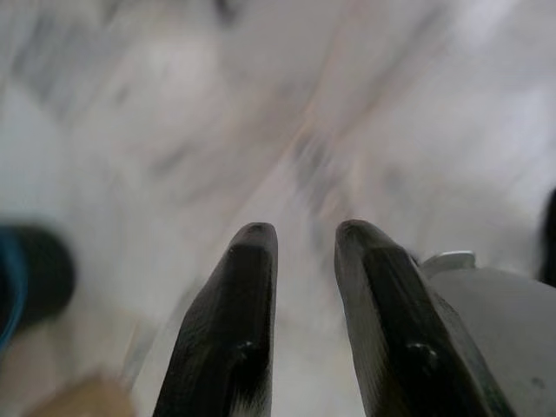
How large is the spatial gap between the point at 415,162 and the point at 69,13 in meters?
0.835

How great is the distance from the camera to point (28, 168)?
2.769 feet

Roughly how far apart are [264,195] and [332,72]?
0.247m

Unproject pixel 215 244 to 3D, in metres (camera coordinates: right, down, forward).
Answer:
(-0.121, 0.073, 0.692)

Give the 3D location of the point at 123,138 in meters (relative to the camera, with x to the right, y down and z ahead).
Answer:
(-0.344, -0.156, 0.790)

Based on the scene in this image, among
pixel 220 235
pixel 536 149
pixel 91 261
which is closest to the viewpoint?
pixel 536 149

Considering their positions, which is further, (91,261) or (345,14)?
(91,261)

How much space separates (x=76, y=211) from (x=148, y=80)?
1.151 ft

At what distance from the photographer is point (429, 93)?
1.878ft

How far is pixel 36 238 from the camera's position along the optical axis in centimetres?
75.3

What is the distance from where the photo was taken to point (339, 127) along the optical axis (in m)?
0.607

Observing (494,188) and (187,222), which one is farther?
(187,222)

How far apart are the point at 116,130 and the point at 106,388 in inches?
23.58

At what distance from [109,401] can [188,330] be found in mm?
943

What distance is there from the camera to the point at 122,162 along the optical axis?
0.791 meters

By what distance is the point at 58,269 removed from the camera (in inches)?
30.81

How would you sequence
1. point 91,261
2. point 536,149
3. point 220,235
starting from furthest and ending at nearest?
point 91,261 > point 220,235 > point 536,149

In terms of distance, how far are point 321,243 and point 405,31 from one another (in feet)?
1.262

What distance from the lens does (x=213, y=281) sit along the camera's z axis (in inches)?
2.79

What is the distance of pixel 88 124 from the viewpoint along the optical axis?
2.655 ft

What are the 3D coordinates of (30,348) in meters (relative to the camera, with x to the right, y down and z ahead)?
(-0.602, 0.348, 0.857)

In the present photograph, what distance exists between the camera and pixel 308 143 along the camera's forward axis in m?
0.620

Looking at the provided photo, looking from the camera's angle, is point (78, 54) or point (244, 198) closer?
point (244, 198)
